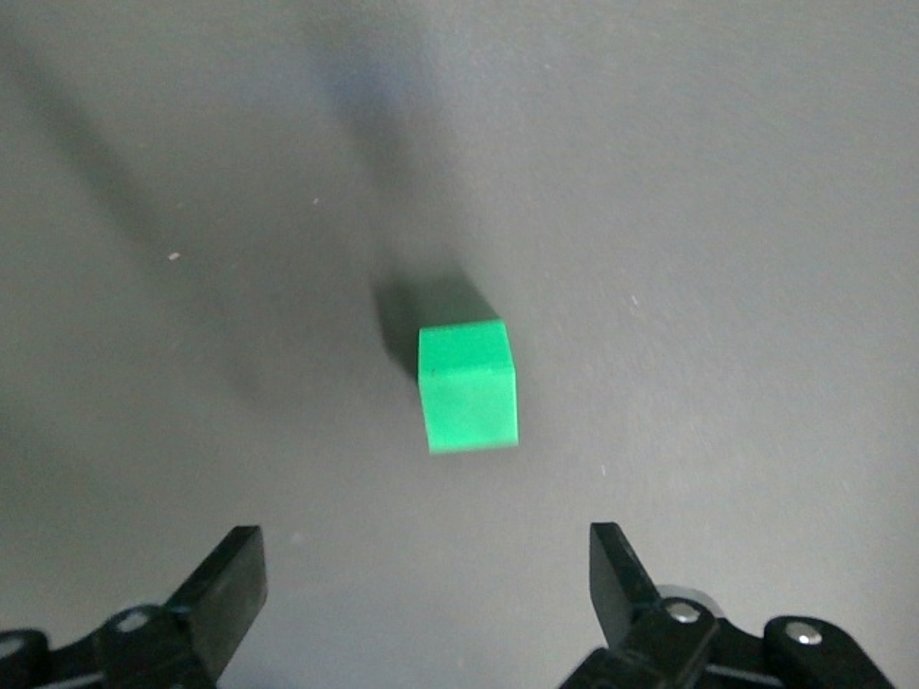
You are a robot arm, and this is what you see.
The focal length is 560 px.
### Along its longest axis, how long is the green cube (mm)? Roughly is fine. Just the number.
49

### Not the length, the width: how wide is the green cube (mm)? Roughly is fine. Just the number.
35

